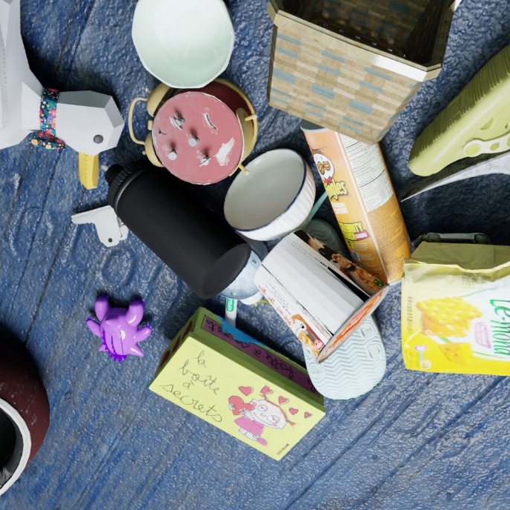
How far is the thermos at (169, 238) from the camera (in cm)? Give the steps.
Edge pixels: (112, 165), (234, 281)
True size across the view ≈ 20.9 cm
Size in pixels = √((234 - 112)² + (281 - 165)²) = 168 px
Focal length ≈ 680 px
Depth = focal length · true size / size in pixels = 680 · 20.9 / 168 = 84.6 cm
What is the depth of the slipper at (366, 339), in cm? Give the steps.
Edge pixels: (314, 218), (355, 398)
True size across the view ≈ 24.0 cm
Size in pixels = √((355 - 314)² + (398 - 218)²) = 185 px
Depth = focal length · true size / size in pixels = 680 · 24.0 / 185 = 88.2 cm
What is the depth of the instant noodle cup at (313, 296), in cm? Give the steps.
Edge pixels: (274, 247), (357, 329)
True size across the view ≈ 13.6 cm
Size in pixels = √((357 - 274)² + (329 - 247)²) = 117 px
Depth = focal length · true size / size in pixels = 680 · 13.6 / 117 = 79.0 cm
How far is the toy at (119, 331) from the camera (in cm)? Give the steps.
Edge pixels: (108, 295), (108, 353)
True size across the view ≈ 8.4 cm
Size in pixels = 353 - 295 = 58 px
Depth = focal length · true size / size in pixels = 680 · 8.4 / 58 = 98.5 cm
